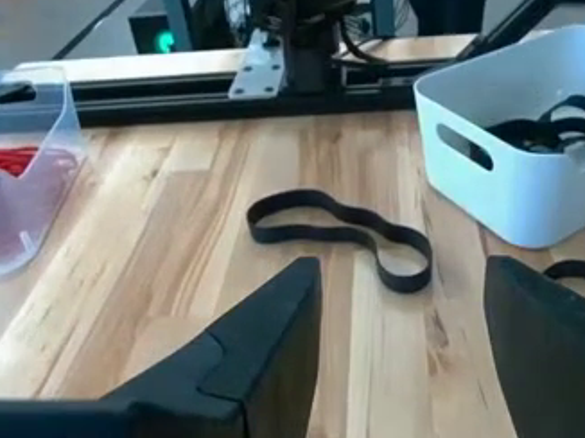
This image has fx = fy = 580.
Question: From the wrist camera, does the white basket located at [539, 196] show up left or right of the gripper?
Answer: Right.

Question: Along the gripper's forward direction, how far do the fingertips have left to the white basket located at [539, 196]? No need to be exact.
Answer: 10 inches.

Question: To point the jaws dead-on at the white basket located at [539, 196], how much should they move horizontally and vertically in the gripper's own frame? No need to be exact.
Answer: 4 inches right, 3 inches down.

